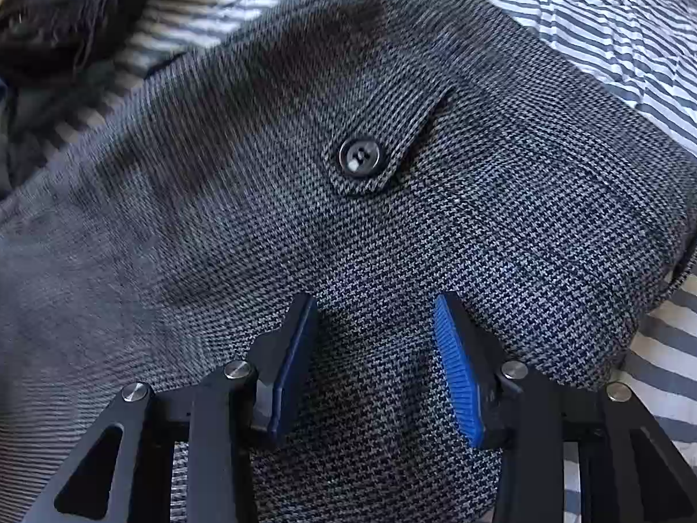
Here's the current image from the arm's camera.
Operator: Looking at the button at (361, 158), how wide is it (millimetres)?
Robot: around 17 millimetres
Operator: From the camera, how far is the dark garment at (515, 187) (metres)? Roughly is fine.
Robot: around 0.12 metres
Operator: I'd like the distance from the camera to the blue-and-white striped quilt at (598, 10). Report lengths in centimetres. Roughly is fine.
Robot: around 25 centimetres
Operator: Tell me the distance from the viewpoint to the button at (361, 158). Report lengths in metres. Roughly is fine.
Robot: around 0.13 metres
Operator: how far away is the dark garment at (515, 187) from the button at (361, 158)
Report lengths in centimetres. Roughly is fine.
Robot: around 6 centimetres
